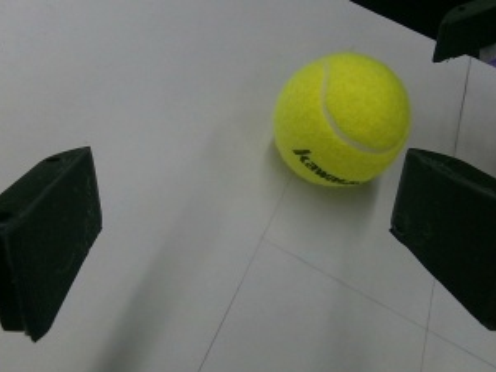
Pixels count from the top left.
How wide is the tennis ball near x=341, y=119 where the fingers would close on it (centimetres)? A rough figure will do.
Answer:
Roughly 6 cm.
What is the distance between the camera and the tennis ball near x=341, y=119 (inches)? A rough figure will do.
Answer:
The camera is 6 in from the tennis ball near x=341, y=119.
